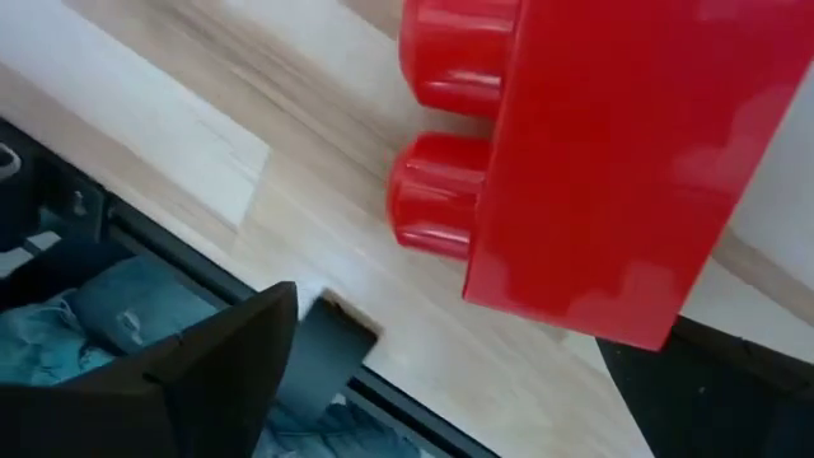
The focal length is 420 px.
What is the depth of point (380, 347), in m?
0.14
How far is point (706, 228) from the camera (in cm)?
6.4
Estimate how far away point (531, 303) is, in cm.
7.8
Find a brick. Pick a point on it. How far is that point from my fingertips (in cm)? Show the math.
Where the fingertips would meet: pixel (447, 300), depth ≈ 10.9 cm
Brick: pixel (598, 152), depth ≈ 6.3 cm
Forward = object depth - fingertip depth = 6.3 - 10.9 = -4.6 cm
Right of the fingertips ≈ 1.9 cm
Down from the fingertips ≈ -3.0 cm
Total distance = √(forward² + right² + down²) = √((-4.6)² + 1.9² + (-3.0)²) = 5.8 cm
